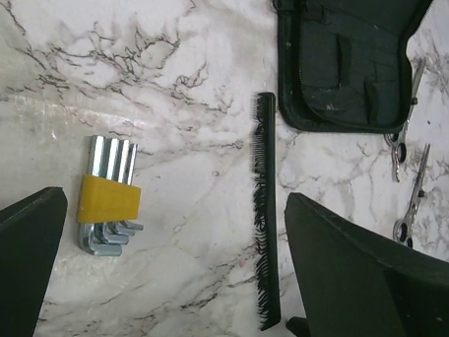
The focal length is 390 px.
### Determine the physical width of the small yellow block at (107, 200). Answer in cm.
Probably around 1.9 cm.

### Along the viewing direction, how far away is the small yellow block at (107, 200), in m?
Roughly 0.191 m.

